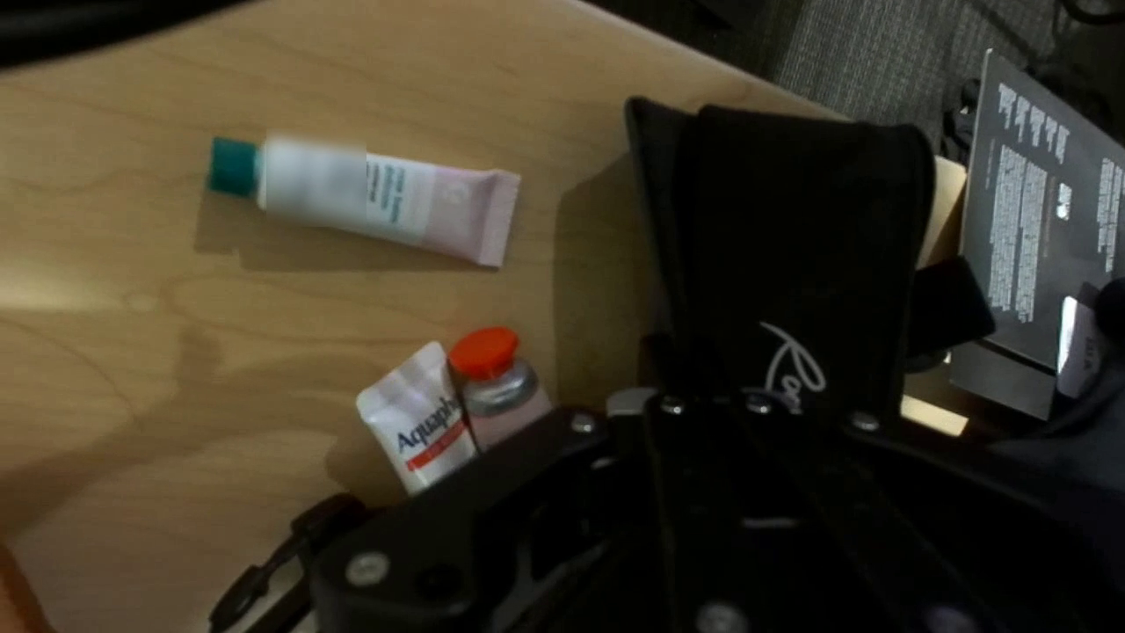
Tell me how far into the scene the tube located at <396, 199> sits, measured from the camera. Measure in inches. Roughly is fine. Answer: 6 in
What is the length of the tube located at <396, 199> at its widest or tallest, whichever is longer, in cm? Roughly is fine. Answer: 7 cm
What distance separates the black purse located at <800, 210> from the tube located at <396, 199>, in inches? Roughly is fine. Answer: 4 in
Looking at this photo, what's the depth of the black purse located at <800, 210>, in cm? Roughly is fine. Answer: 16 cm
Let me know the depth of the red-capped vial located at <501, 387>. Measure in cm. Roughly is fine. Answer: 16 cm
